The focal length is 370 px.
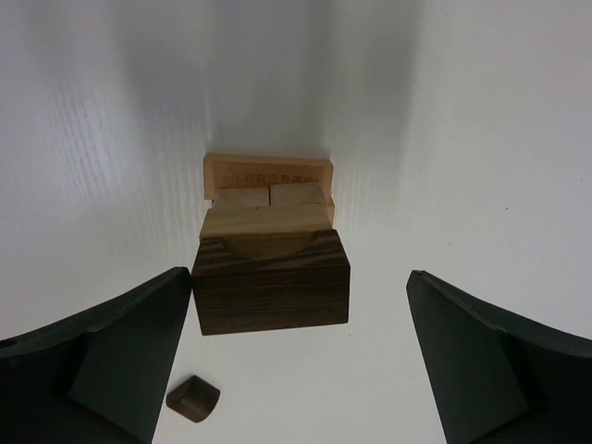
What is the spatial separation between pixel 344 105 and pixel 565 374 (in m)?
0.18

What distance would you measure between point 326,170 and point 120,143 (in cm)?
12.0

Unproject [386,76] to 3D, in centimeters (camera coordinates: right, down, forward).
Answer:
(4.7, -8.5, 20.4)

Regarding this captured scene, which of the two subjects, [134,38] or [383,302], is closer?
[134,38]

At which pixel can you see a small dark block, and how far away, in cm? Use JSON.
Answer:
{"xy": [192, 398], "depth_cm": 29.1}

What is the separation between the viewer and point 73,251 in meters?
0.23

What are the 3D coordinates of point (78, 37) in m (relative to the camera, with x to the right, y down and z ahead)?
(-0.113, -0.095, 0.181)

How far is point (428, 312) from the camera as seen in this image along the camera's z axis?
0.13 metres

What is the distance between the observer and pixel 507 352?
78mm

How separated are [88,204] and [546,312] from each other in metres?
0.36

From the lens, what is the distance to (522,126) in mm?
225

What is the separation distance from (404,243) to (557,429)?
7.71 inches

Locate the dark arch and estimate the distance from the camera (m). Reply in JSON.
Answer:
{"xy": [270, 282], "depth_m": 0.138}

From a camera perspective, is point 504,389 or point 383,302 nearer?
point 504,389

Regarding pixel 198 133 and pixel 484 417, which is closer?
pixel 484 417

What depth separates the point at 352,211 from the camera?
0.24 m

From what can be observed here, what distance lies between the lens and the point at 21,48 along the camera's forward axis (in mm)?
181

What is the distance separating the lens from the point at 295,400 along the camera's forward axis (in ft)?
1.05

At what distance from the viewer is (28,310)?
9.91 inches
